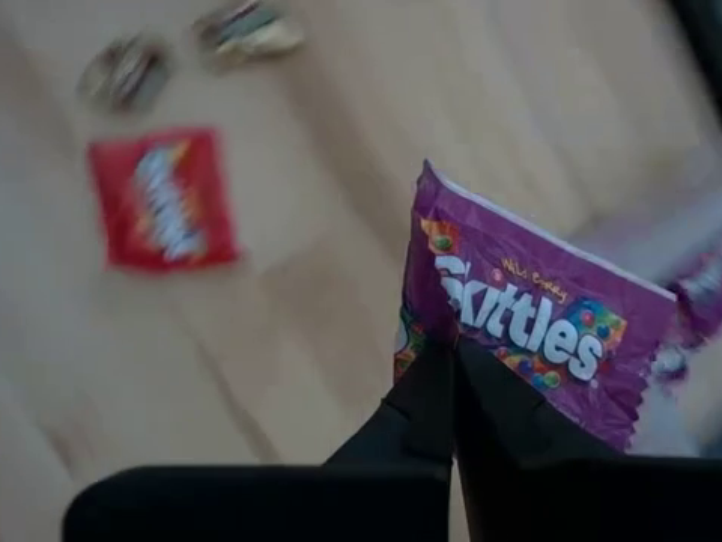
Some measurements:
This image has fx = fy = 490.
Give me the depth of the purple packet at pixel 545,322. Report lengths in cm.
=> 11.4 cm
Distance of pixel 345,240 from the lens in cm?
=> 29.4 cm
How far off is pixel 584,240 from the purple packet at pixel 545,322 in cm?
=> 23.2 cm
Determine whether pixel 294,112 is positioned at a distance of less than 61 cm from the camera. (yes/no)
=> yes
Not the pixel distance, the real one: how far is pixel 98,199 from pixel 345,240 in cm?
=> 13.4 cm
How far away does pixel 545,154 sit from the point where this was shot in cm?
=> 31.8 cm
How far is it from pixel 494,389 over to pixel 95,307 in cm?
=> 25.4 cm
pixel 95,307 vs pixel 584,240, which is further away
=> pixel 584,240
